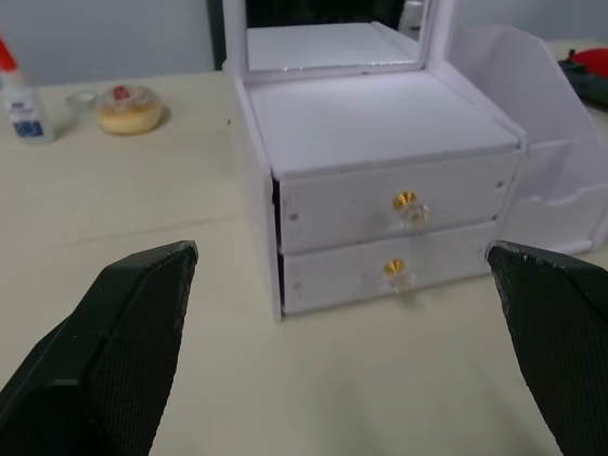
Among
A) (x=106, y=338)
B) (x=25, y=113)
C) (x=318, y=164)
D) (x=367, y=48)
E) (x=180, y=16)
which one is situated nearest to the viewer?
(x=106, y=338)

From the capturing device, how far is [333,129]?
0.269 metres

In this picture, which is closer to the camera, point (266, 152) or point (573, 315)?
point (573, 315)

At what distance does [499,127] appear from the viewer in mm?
271

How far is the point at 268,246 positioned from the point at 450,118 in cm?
14.5

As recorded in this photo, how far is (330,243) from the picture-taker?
26.5 centimetres

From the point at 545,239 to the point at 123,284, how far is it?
33.7 centimetres

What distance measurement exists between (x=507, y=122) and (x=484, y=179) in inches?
1.55

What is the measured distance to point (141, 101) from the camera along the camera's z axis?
508 millimetres

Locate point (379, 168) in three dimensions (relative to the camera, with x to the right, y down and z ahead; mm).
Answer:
(43, -34, 243)

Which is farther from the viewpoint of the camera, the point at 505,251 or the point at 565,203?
the point at 565,203

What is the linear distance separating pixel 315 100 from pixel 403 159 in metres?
0.096

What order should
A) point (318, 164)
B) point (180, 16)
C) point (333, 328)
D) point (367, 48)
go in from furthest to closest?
1. point (180, 16)
2. point (367, 48)
3. point (333, 328)
4. point (318, 164)

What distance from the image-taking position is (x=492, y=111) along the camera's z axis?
11.04 inches

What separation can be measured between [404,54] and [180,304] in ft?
1.066

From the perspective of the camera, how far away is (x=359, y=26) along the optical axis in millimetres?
407

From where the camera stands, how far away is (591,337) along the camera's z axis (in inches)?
2.62

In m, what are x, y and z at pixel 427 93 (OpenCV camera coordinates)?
(0.091, -0.099, 0.312)

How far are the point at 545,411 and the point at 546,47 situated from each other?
0.388m

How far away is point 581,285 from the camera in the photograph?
0.071 metres

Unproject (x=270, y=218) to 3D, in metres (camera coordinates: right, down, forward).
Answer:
(-0.019, -0.006, 0.243)

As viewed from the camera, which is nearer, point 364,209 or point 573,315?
point 573,315

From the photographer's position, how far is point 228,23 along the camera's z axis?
0.292 metres
